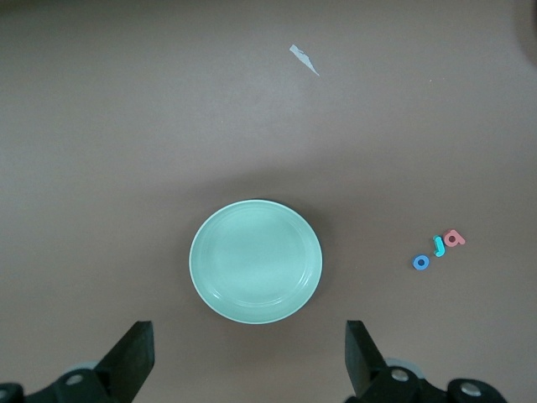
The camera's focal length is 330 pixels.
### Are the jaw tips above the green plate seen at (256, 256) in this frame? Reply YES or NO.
NO.

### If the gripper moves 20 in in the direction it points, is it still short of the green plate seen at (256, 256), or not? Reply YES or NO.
NO.

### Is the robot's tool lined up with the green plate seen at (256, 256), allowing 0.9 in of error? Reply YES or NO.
NO.

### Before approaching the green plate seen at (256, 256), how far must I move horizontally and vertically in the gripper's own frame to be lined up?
0.5 in left, 1.9 in down.

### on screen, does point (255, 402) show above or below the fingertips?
Below.

